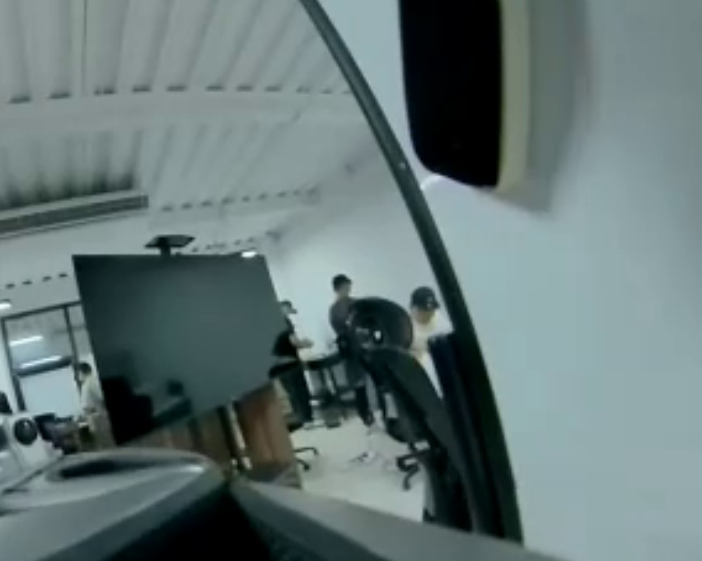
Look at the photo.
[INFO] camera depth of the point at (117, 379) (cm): 107
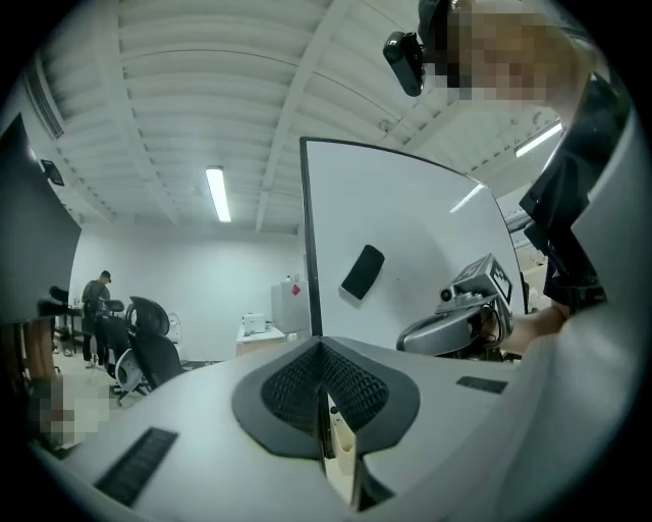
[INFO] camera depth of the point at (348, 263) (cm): 34
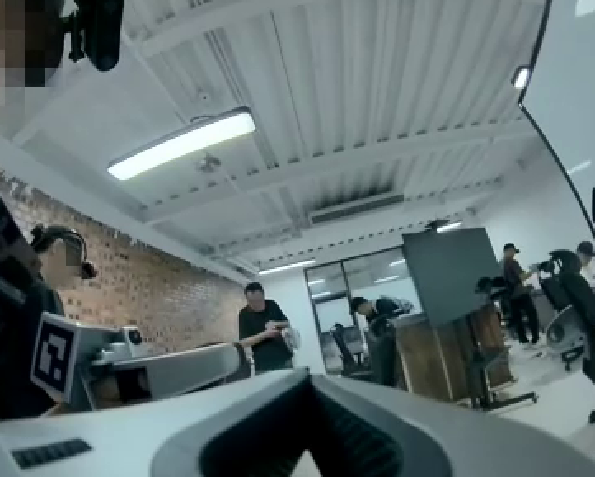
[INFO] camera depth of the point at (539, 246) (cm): 314
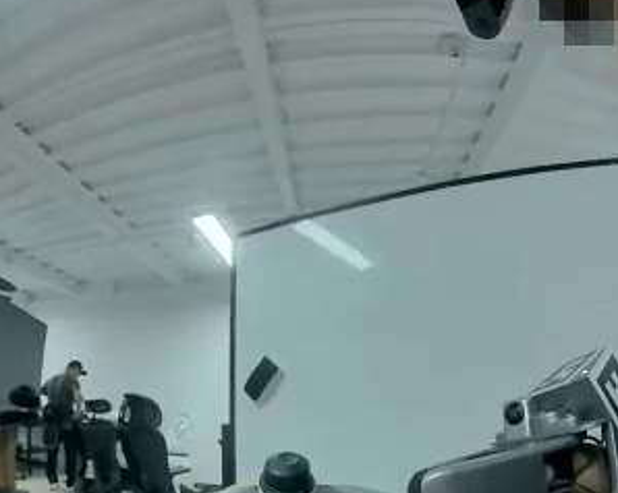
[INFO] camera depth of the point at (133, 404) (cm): 120
